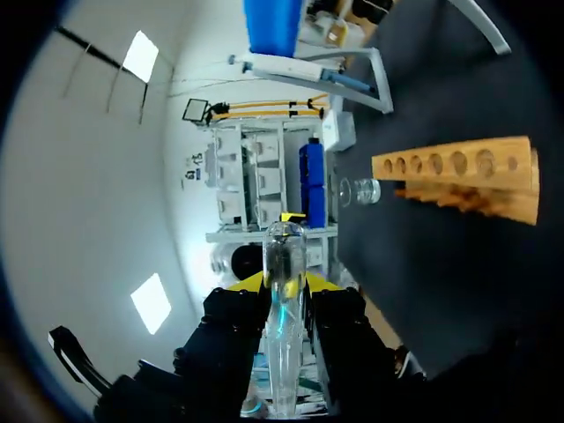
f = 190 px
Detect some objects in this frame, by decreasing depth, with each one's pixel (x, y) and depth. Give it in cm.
- white box: [314, 253]; 198.5 cm
- metal shelf: [227, 233]; 187.9 cm
- white box: [230, 208]; 183.6 cm
- white box: [229, 173]; 181.8 cm
- blue plastic box: [312, 197]; 180.2 cm
- white box: [268, 211]; 180.0 cm
- white box: [269, 181]; 174.9 cm
- white box: [227, 142]; 174.5 cm
- blue plastic box: [311, 155]; 171.5 cm
- white box: [266, 146]; 171.4 cm
- white box: [337, 128]; 47.9 cm
- small glass beaker: [360, 191]; 38.3 cm

